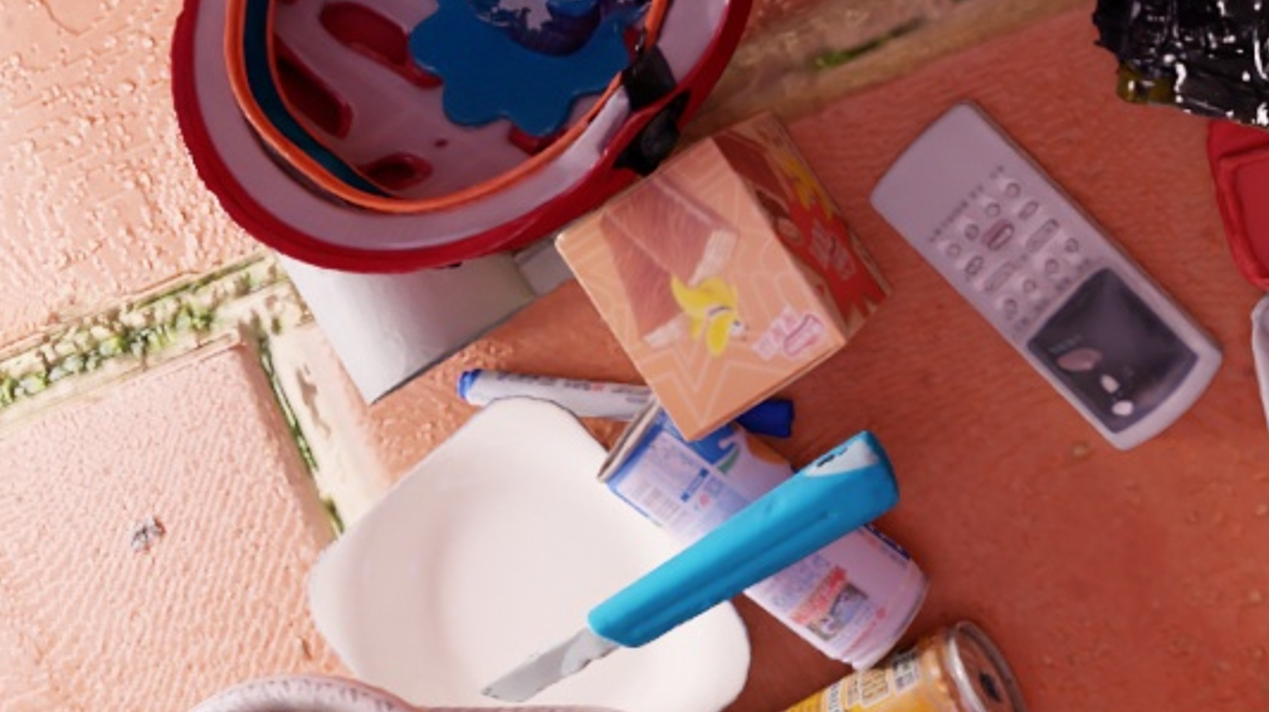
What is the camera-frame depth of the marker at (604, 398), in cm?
91.9
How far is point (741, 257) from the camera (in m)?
0.817
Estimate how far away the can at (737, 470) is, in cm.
88.4
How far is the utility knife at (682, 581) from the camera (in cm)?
85.8
